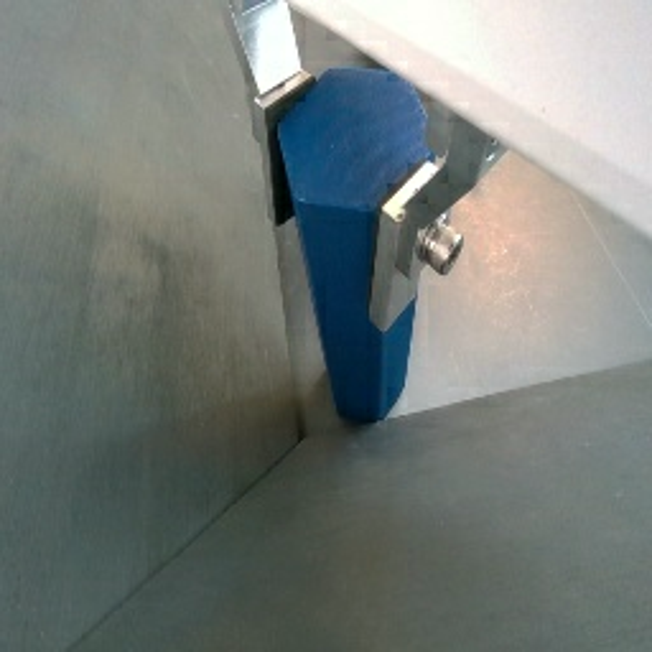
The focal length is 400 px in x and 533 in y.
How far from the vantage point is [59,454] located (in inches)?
5.62

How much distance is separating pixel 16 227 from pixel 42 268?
1.6cm

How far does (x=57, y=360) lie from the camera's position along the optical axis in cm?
15.4

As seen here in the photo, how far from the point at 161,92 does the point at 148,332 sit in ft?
0.48

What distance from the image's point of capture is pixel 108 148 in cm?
21.4

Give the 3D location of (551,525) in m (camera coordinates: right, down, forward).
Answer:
(0.081, 0.052, 0.136)

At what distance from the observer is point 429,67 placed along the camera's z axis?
78 millimetres

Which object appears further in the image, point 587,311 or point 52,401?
point 587,311

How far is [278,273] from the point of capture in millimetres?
281

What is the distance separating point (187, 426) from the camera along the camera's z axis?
183 mm

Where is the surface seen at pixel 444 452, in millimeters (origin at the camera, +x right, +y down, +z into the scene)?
(61, 46, 193)

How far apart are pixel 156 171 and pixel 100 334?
0.310 feet

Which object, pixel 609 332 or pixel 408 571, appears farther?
pixel 609 332

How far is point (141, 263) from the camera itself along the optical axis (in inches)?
7.89

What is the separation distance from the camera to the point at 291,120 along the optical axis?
12.8 cm

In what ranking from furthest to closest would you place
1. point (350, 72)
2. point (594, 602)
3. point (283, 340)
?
point (283, 340) > point (350, 72) > point (594, 602)

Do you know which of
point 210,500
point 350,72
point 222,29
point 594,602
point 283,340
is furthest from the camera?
point 222,29

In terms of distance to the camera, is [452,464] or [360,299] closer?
[360,299]

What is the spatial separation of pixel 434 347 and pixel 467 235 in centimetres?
8.5

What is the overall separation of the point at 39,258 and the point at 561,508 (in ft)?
0.72

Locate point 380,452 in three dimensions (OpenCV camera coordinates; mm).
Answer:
(32, 49, 204)

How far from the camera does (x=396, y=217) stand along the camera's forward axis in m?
0.10

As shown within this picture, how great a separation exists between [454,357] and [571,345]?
8.1 cm
